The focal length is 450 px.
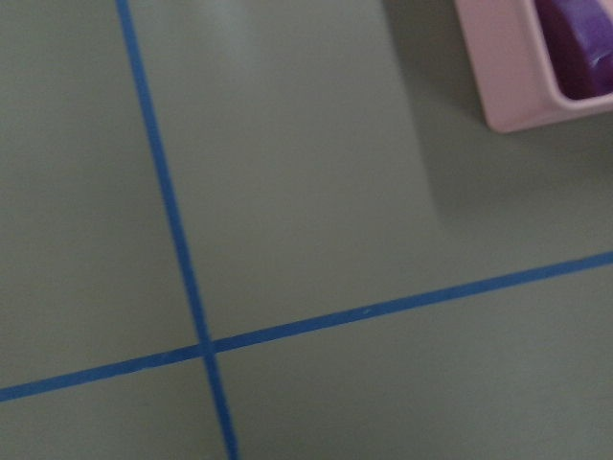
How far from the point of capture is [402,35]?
35.8 centimetres

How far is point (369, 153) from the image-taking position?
35.5cm

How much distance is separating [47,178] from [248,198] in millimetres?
158

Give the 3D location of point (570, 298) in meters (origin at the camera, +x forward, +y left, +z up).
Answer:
(0.357, -0.212, -0.053)

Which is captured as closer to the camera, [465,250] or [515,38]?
[515,38]

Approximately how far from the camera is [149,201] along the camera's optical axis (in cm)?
35.0

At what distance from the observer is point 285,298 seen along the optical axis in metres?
0.351

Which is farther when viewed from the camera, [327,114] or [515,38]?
[327,114]

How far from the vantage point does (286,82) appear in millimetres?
355

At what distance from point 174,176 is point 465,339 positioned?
26.4cm

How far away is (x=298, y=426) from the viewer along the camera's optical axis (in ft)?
1.145

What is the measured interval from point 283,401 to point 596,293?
0.265 metres

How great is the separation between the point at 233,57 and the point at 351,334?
239 mm

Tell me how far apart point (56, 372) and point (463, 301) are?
32.4 centimetres

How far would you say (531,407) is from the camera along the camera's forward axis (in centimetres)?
35.5

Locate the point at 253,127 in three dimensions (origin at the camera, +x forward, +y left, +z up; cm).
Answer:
(35.3, 4.3, 8.3)

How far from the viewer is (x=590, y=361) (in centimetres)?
35.7

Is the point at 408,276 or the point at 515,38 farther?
the point at 408,276

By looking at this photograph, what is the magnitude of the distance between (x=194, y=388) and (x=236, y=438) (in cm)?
5.0

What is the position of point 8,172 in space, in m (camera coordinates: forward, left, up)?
(0.348, 0.234, 0.047)

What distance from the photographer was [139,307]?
0.348 metres
